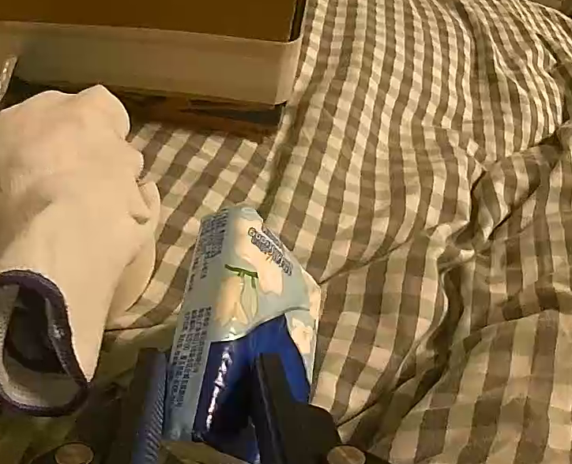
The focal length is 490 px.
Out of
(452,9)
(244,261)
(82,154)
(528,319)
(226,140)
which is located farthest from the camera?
(452,9)

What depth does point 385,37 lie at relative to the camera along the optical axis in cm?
39.4

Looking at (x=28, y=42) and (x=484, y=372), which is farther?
(x=28, y=42)

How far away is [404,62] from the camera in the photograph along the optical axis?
1.259 ft

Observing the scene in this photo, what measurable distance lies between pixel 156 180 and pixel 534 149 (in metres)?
0.29

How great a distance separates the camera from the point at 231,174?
0.27 metres

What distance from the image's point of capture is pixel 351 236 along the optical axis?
0.847ft

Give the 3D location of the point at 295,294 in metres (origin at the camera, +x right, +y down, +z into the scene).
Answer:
(0.003, 0.018, 0.140)

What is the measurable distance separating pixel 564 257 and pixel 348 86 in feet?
0.63

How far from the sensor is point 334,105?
326mm

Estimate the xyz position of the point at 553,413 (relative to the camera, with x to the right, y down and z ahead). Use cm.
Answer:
(9.4, 6.1, 14.1)

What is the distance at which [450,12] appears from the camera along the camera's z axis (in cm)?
47.3

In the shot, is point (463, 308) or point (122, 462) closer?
point (122, 462)

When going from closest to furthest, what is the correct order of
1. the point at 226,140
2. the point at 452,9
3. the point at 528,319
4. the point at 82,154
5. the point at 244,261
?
the point at 244,261
the point at 82,154
the point at 528,319
the point at 226,140
the point at 452,9

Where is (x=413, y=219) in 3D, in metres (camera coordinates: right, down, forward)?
(0.073, -0.007, 0.272)

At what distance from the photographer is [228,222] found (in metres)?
0.14

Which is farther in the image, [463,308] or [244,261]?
[463,308]

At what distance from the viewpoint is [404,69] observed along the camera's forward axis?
1.245 ft

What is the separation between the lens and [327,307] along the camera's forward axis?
230 millimetres

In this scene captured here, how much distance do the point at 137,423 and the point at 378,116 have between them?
0.30 meters

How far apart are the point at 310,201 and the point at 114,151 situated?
0.12 meters

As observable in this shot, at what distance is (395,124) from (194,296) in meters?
0.27

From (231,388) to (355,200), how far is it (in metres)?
0.19
